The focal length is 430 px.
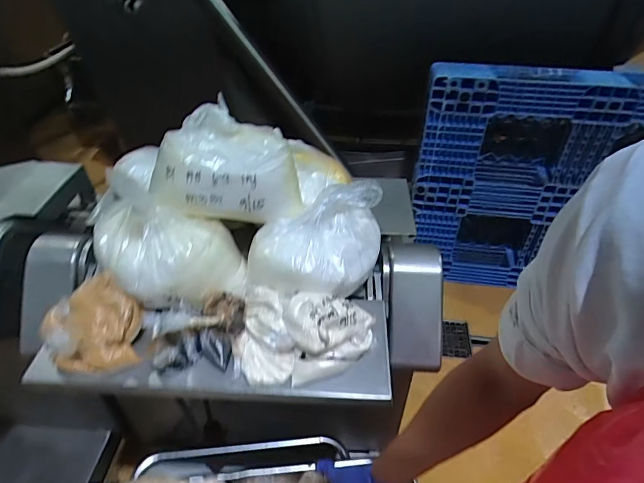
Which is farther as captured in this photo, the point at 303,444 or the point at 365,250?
the point at 303,444

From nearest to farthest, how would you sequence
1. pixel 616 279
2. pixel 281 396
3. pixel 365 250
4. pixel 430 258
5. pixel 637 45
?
1. pixel 616 279
2. pixel 281 396
3. pixel 365 250
4. pixel 430 258
5. pixel 637 45

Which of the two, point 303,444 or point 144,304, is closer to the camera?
point 144,304

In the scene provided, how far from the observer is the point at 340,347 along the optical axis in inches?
27.53

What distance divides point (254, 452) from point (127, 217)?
1.814 ft

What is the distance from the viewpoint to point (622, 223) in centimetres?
23.2

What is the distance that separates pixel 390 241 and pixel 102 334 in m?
0.713

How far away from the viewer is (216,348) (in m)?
0.714

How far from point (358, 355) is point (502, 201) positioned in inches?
60.86

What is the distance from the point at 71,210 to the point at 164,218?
0.769 meters

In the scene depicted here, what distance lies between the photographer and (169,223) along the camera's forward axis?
744 mm

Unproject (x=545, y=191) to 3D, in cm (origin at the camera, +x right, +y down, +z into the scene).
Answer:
(100.8, -22.6, 194.1)

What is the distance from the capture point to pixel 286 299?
716 mm

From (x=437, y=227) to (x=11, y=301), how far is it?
5.675ft

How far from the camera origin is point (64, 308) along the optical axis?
0.743 m

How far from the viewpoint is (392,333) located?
85.2 centimetres

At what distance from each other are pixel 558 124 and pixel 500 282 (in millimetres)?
834

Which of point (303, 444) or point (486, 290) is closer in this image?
point (303, 444)

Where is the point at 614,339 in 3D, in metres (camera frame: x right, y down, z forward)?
(0.170, 0.057, 0.250)

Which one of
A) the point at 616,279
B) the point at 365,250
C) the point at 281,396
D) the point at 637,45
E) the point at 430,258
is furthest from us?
the point at 637,45

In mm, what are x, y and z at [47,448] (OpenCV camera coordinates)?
(-1018, 766, 1600)

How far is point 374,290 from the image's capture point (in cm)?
85.7

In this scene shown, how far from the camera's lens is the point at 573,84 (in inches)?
64.29
